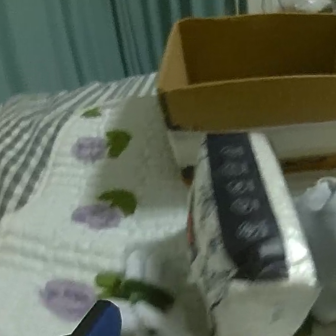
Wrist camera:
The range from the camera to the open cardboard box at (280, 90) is 9 inches.
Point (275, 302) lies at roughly 5 inches from the camera.
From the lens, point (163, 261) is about 8 inches away.
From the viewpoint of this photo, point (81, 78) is 61 inches away.
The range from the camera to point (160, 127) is 15 inches.
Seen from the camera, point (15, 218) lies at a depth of 10 inches.
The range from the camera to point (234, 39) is 15 inches.
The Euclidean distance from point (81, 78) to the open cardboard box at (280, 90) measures 59 inches.
